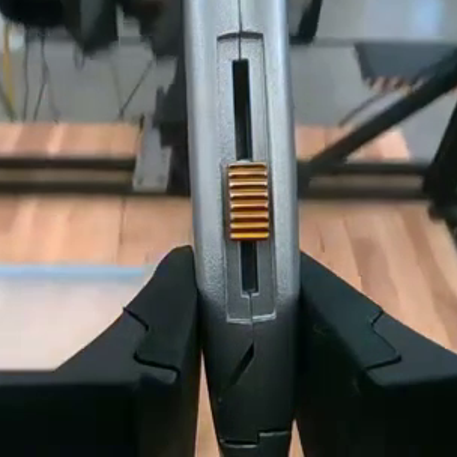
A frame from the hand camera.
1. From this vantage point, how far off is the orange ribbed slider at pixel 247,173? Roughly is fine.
3 in
